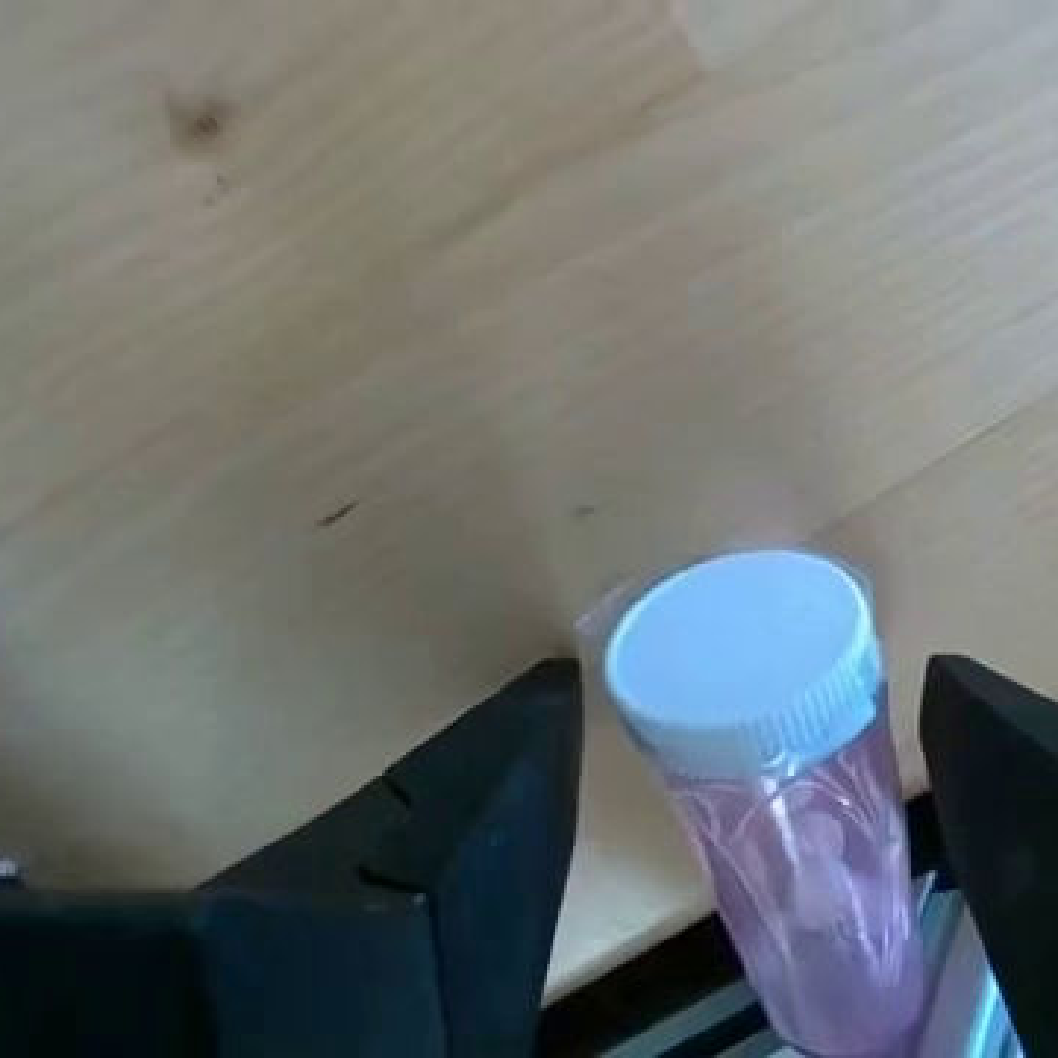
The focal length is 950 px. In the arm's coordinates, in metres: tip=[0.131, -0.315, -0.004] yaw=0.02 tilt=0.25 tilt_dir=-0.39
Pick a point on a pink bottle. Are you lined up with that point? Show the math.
Pink bottle: at (812, 865)
Going straight down, the gripper lands at: (737, 703)
Error right in the image ≈ 0.007 m
Error up in the image ≈ -0.016 m
Image right, in the arm's axes = (cos(yaw), sin(yaw)) = (cos(0.02), sin(0.02)) = (1.000, 0.020)
Image up, in the arm's axes = (-sin(yaw), cos(yaw)) = (-0.020, 1.000)
Move = error right × image right + error up × image up = 0.007 × (1.000, 0.020) + (-0.016) × (-0.020, 1.000) = (0.007, -0.016) m
New position = tip + move = (0.131, -0.315) + (0.007, -0.016) = (0.138, -0.331) m
Length of the move = √(0.007² + (-0.016)²) = 0.017 m
Lined up (within 0.02 m)? 0.017 < 0.02, so yes
